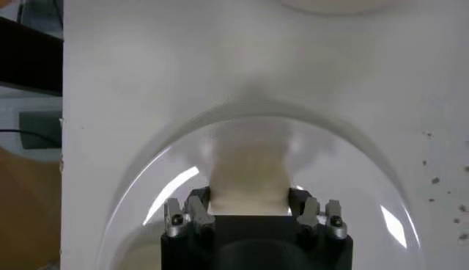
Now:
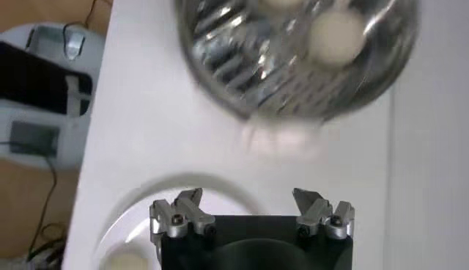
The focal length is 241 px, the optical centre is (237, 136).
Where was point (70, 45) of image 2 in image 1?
[65, 19]
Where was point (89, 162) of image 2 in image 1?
[74, 109]
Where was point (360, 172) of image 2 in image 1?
out of view
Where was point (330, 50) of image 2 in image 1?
out of view
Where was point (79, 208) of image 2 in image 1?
[71, 182]
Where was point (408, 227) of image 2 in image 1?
out of view
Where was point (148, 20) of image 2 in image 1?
out of view
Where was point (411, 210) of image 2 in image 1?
out of view
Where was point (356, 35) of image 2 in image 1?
out of view
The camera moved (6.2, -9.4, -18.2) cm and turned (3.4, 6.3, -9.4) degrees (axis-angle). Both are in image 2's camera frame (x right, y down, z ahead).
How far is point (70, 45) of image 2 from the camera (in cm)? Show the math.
Same point in image 1: (65, 19)
Lens distortion: small
Without the rotation = (65, 19) rotated by (-3.4, -6.3, 9.4) degrees = (50, -3)
Parallax in y = -3 - 45 = -48 px
Pixels from centre = -3 - 136 = -139 px
Depth = (focal length * move down - pixels from centre * move ahead) / parallax = (241 * (-9.4) - (-139) * (-18.2)) / (-48) = (-2265.4 - 2529.8) / (-48) = -4795.2 / (-48) = 99.9 cm
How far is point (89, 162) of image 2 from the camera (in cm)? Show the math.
Same point in image 1: (74, 109)
Lens distortion: small
Without the rotation = (74, 109) rotated by (-3.4, -6.3, 9.4) degrees = (40, 91)
Parallax in y = 91 - 162 = -71 px
Pixels from centre = 91 - 136 = -45 px
Depth = (focal length * move down - pixels from centre * move ahead) / parallax = (241 * (-9.4) - (-45) * (-18.2)) / (-71) = (-2265.4 - 819) / (-71) = -3084.4 / (-71) = 43.4 cm
